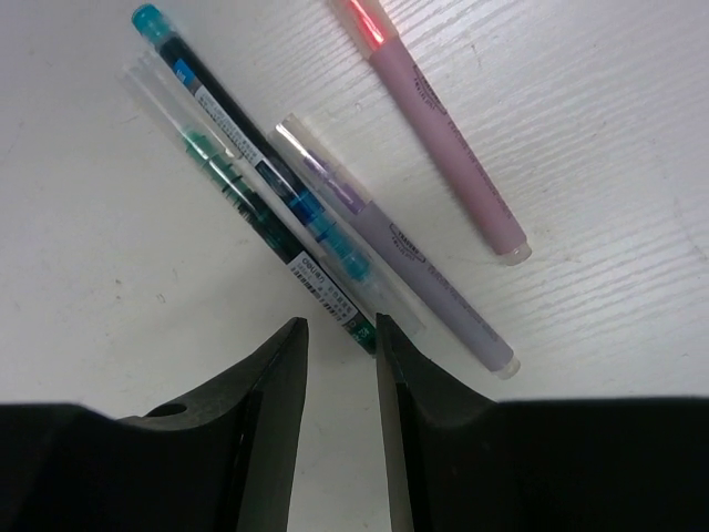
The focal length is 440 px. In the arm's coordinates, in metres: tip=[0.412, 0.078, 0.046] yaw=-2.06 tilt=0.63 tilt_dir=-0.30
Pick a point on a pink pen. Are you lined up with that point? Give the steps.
Pink pen: at (374, 36)
Where the gripper would land if lowered vertically: (348, 310)
Error right in the image ~ 0.011 m
Error up in the image ~ 0.091 m
Image right, in the arm's axes = (cos(yaw), sin(yaw)) = (cos(-2.06), sin(-2.06)) = (-0.470, -0.883)
Image up, in the arm's axes = (-sin(yaw), cos(yaw)) = (0.883, -0.470)
Move = error right * image right + error up * image up = 0.011 * (-0.470, -0.883) + 0.091 * (0.883, -0.470) = (0.075, -0.052) m
New position = tip + move = (0.412, 0.078) + (0.075, -0.052) = (0.487, 0.026) m
Length of the move = sqrt(0.075**2 + (-0.052)**2) = 0.091 m
Lined up (within 0.02 m)? 0.091 >= 0.02, so no
